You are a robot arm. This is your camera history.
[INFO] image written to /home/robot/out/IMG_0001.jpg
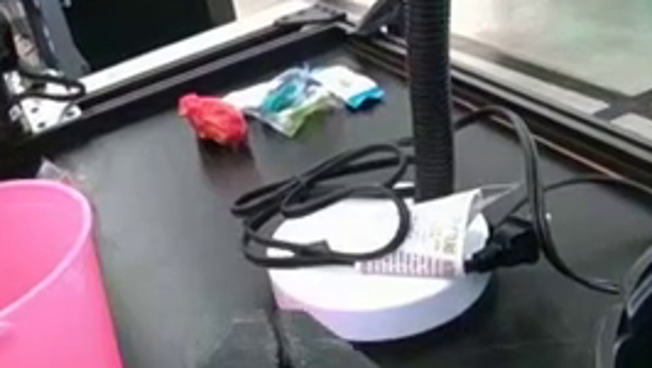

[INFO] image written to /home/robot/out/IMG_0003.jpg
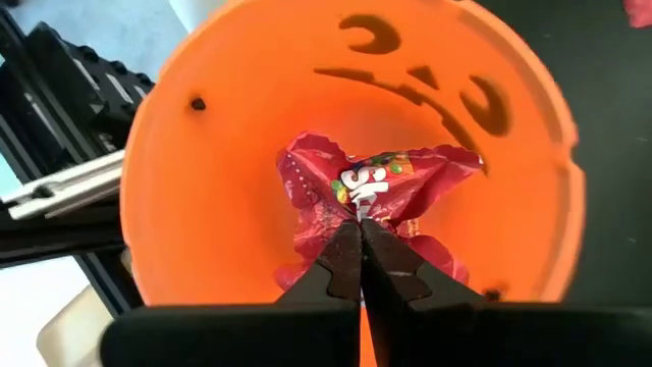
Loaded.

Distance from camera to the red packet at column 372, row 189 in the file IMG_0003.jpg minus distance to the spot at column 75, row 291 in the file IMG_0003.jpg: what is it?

about -0.196 m

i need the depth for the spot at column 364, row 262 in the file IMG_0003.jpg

about 0.088 m

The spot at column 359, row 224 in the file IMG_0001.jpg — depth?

about 0.449 m

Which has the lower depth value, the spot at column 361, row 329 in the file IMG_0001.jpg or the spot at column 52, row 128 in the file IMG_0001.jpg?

the spot at column 361, row 329 in the file IMG_0001.jpg

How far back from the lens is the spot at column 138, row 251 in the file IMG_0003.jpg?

about 0.142 m

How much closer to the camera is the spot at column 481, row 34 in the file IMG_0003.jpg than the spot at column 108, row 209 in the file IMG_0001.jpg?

0.491 m

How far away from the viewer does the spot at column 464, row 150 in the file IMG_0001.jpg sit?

about 0.590 m

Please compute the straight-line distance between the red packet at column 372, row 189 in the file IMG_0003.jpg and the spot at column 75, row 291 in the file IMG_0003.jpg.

about 0.340 m

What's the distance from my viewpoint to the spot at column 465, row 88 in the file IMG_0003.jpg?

about 0.157 m

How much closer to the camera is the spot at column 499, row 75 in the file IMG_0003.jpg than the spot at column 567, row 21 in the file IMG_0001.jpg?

2.968 m

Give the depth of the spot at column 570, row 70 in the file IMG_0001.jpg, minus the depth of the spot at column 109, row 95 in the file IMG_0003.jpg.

2.373 m

